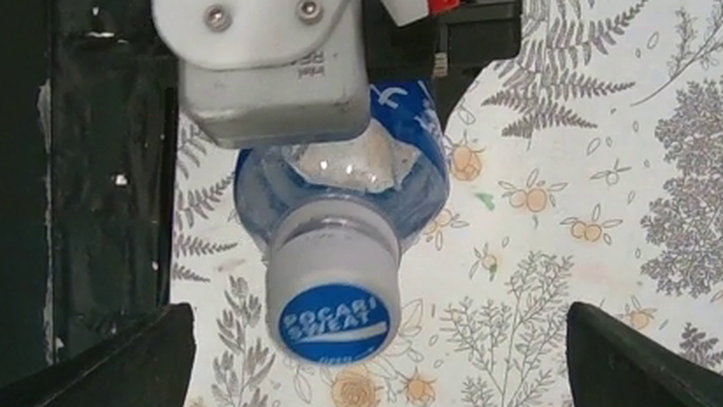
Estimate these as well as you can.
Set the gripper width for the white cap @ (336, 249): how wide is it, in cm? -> 2.9 cm
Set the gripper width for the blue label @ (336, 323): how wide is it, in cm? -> 2.4 cm
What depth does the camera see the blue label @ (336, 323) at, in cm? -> 15.0 cm
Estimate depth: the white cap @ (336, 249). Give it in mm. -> 150 mm
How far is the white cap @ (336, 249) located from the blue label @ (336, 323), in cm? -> 1.6 cm
